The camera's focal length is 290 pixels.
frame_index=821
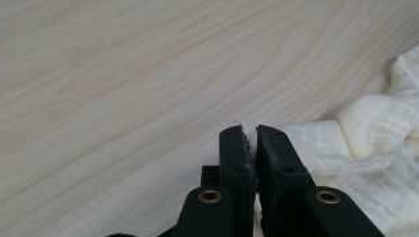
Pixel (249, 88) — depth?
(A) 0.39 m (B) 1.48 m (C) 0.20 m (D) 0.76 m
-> C
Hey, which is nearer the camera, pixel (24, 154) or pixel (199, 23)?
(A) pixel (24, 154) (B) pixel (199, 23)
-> A
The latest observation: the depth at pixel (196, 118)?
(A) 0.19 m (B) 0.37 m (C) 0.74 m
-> A
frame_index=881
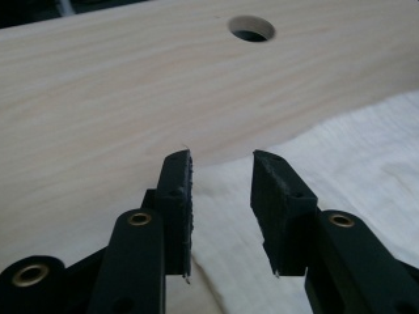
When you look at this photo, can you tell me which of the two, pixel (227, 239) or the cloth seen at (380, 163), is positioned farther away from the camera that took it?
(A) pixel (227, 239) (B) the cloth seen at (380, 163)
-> B
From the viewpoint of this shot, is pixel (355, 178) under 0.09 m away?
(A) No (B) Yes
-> A
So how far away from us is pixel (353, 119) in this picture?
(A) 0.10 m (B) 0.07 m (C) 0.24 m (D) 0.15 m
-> C
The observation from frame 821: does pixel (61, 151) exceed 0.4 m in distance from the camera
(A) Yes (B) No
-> B
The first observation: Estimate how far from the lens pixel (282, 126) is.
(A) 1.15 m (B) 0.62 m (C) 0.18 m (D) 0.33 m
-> C
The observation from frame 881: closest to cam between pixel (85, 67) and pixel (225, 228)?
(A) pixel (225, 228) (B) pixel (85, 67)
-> A
